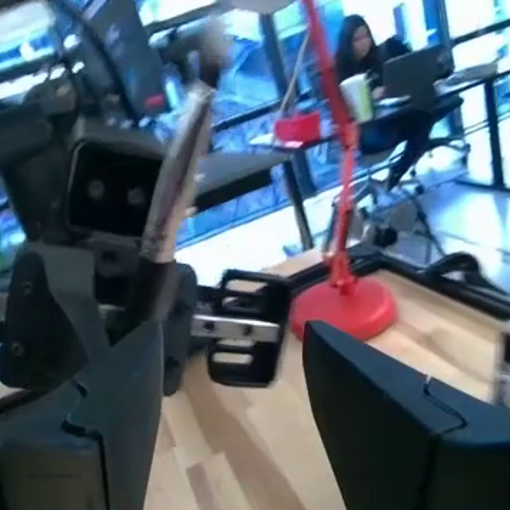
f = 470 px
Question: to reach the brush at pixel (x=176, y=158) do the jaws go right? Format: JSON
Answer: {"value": false}

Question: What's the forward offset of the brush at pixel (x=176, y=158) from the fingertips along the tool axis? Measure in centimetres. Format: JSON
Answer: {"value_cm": 8.2}

